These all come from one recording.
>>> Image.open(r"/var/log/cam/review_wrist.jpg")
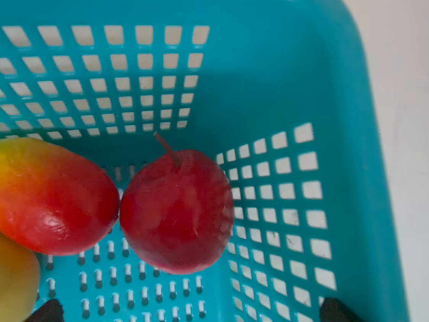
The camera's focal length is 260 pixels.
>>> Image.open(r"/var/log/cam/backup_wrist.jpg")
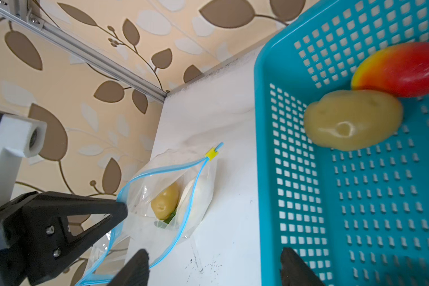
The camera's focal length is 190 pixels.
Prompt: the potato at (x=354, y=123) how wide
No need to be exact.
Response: about 0.06 meters

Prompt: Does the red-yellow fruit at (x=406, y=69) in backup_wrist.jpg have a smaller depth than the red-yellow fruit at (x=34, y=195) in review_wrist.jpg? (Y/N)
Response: N

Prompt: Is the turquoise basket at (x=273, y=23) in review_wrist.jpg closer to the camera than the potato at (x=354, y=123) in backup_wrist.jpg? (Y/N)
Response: Y

